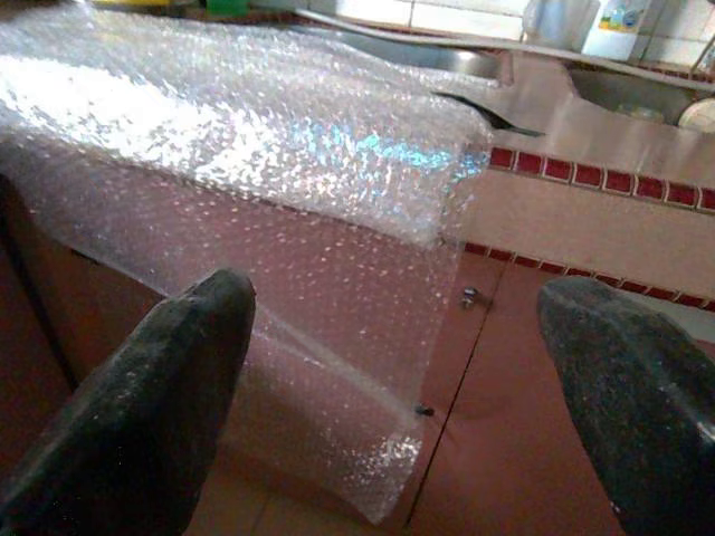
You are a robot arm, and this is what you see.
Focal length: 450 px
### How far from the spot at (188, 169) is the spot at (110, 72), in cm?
10 cm

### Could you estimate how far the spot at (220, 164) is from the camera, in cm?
33 cm

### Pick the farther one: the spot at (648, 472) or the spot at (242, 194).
the spot at (242, 194)

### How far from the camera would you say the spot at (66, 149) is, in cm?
39 cm

